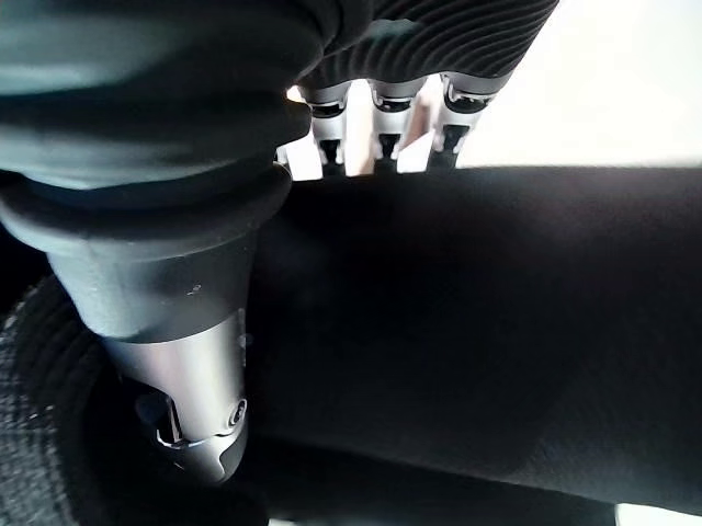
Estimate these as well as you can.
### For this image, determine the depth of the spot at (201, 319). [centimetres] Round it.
Around 6 cm

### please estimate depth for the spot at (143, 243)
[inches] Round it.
Around 2 in

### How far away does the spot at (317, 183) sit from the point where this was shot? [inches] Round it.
Around 4 in

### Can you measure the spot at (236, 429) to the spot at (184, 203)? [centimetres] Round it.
Around 5 cm

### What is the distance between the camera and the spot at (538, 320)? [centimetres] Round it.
Around 9 cm

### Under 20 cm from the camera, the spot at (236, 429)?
Yes

